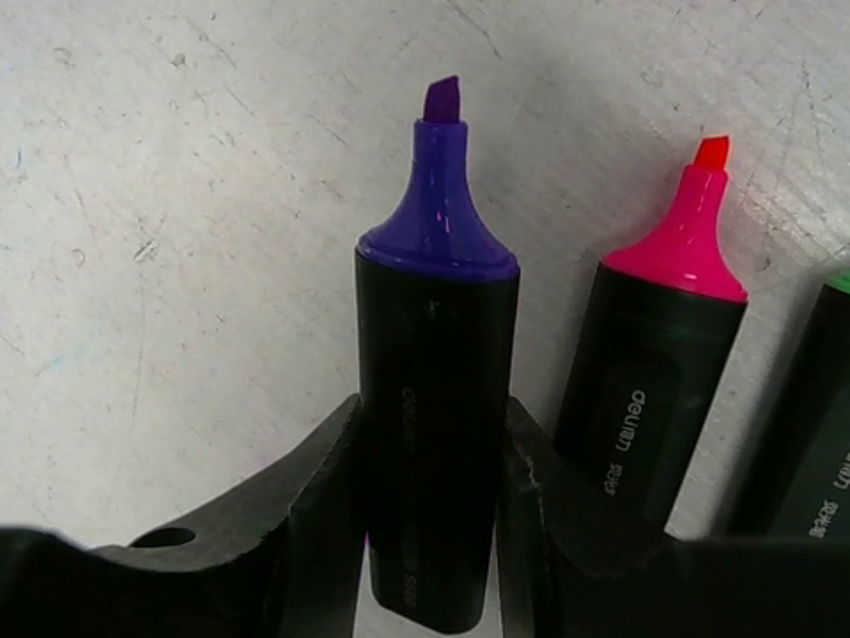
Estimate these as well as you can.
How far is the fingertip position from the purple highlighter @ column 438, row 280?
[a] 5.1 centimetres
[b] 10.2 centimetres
a
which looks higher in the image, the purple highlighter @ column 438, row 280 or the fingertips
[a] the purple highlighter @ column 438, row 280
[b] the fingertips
a
